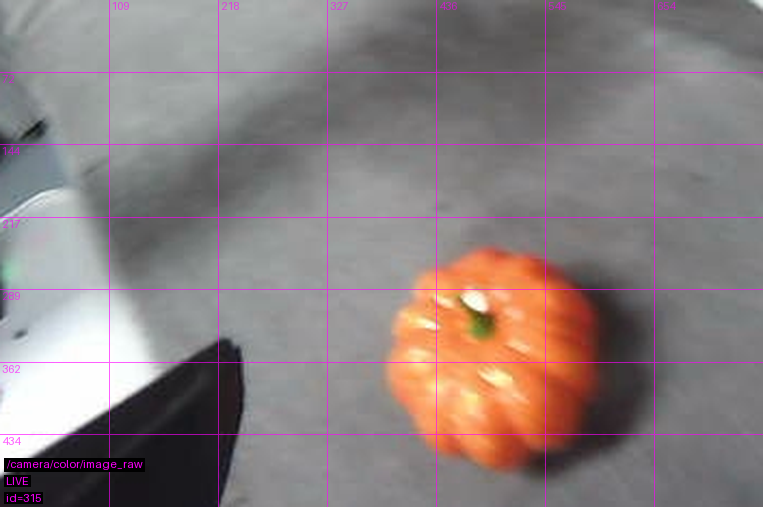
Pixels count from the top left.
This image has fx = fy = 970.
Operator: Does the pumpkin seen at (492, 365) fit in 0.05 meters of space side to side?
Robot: No
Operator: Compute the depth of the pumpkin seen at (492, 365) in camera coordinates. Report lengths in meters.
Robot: About 0.365 meters
